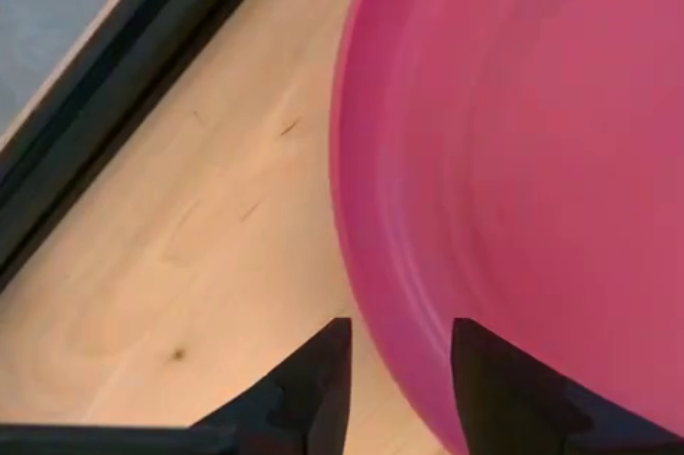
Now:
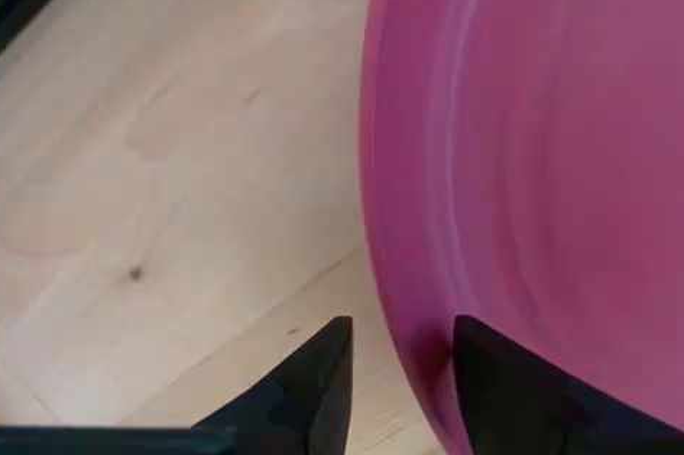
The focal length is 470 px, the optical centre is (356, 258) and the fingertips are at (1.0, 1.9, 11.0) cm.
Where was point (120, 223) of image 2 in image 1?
[163, 317]
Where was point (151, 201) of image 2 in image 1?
[184, 297]
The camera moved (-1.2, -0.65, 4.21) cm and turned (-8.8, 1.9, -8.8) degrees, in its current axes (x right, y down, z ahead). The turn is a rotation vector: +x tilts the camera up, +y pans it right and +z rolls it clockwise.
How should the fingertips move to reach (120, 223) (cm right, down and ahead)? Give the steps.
In image 1: (163, 317)
Lens distortion: small
Corrected for the turn = (163, 317) rotated by (8.8, -1.9, 8.8) degrees = (144, 213)
Shift in x = 144 - 120 = 24 px
Pixels from centre = 144 - 356 = -212 px
Depth = (focal length * move right - pixels from centre * move ahead) / shift = (470 * (-1.2) - (-212) * 4.21) / 24 = (-564 - (-892.52)) / 24 = 328.52 / 24 = 13.7 cm
Right of the camera = (x - centre x) * depth / focal length = (120 - 356) * 13.7 / 470 = -6.9 cm
Down from the camera = (y - centre y) * depth / focal length = (223 - 258) * 13.7 / 470 = -1.0 cm
Offset = (right, down, depth) - fingertips = (-6.9, -1.0, 13.7) - (1.0, 1.9, 11.0) = (-7.9, -2.9, 2.7) cm
If I closed now, would that point be between the fingertips? no
